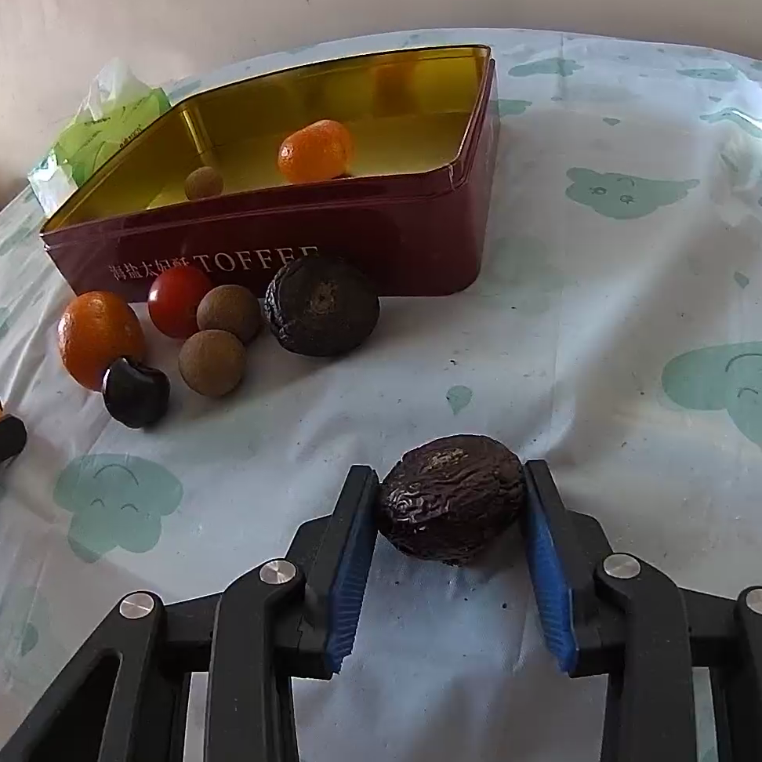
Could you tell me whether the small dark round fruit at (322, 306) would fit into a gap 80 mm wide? yep
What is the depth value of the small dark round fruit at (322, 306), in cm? 15 cm from the camera.
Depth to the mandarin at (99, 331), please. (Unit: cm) Estimated at 15 cm.
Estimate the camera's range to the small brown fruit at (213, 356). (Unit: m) Its depth is about 0.15 m.
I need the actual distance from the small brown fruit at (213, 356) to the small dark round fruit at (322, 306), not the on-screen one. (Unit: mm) 43 mm
